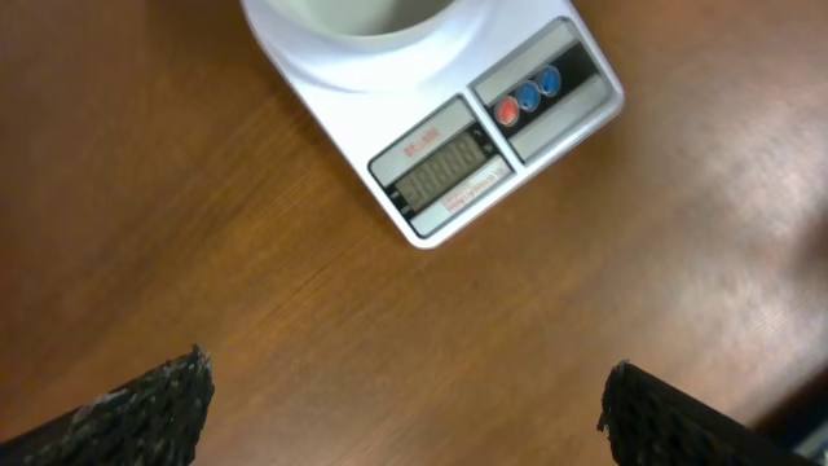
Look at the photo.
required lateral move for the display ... Right.
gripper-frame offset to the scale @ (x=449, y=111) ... Right 2.0 centimeters / up 2.9 centimeters / forward 17.5 centimeters.
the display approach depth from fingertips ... 16.6 centimeters.
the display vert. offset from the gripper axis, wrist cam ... Up 0.3 centimeters.
